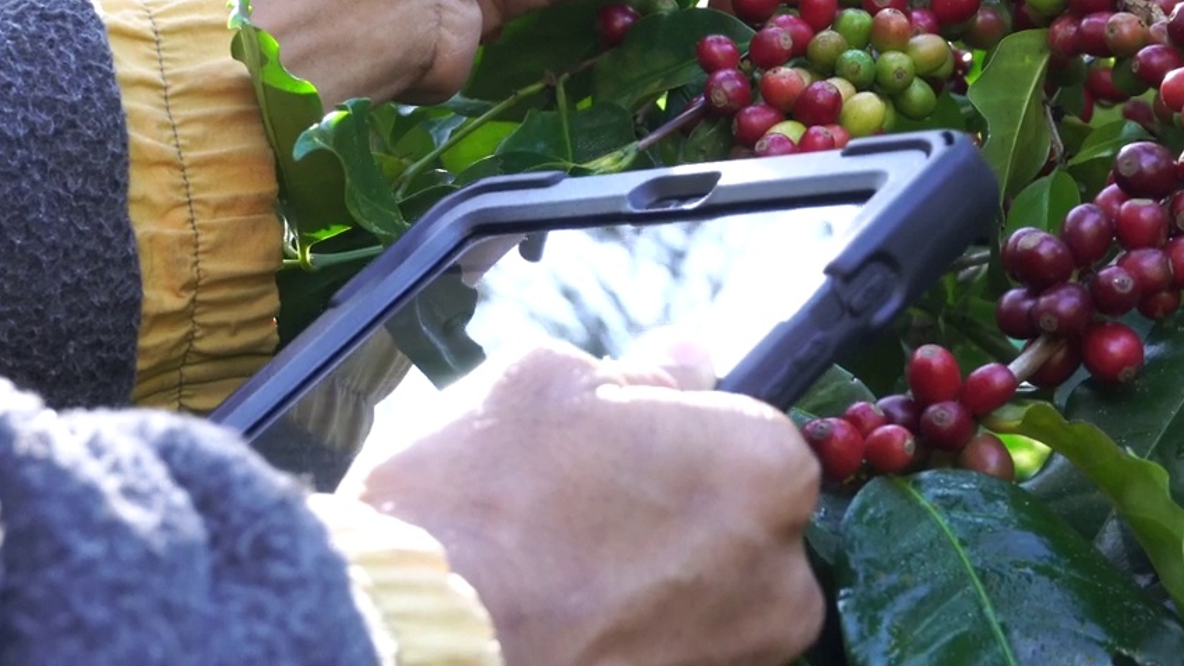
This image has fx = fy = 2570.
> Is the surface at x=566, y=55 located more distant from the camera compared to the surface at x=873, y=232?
yes
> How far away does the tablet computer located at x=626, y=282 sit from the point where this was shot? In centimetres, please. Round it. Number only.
63
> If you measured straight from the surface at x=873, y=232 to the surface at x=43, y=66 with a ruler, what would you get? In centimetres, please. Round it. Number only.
24
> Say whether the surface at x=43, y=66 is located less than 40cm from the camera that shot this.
no
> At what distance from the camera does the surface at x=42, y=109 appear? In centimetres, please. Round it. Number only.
68
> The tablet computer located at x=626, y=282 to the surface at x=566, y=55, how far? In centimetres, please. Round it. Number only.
16
